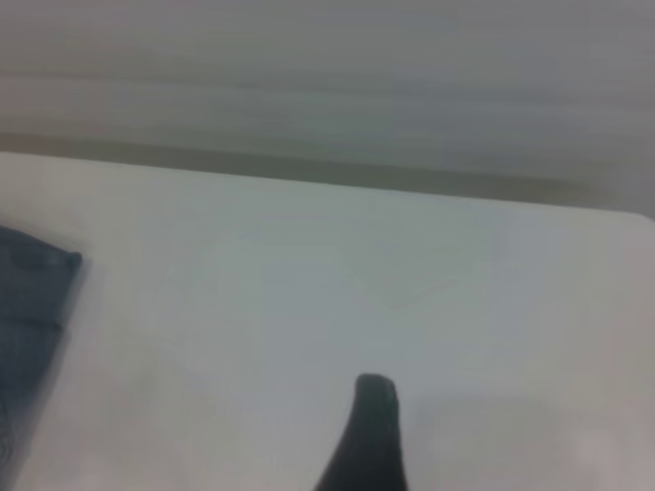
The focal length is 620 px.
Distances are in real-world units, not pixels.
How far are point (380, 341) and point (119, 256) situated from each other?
0.815 feet

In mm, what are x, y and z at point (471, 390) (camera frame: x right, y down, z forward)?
(123, 115, 517)

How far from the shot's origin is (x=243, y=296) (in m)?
0.55

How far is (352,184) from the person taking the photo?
728 millimetres

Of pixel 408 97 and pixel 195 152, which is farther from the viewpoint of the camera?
pixel 195 152

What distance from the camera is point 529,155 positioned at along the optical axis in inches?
25.04

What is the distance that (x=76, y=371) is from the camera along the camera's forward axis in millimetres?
534

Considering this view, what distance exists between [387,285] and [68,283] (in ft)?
0.93

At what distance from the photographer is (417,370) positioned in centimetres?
52.4

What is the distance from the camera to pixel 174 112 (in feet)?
2.07

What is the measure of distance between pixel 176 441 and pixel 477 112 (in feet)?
1.29

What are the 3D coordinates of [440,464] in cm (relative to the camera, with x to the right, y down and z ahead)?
(9.4, 17.0, 49.9)

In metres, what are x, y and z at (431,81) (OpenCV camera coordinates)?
(0.095, -0.148, 0.544)

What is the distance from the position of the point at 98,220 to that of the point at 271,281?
0.572 feet

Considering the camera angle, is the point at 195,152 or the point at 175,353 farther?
the point at 195,152

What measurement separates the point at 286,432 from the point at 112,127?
1.231ft

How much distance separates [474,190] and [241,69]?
30.9 cm

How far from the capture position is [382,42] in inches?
19.82

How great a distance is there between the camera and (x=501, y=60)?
511 millimetres

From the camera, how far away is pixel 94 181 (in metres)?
0.60

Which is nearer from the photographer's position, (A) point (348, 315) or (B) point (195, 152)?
(A) point (348, 315)
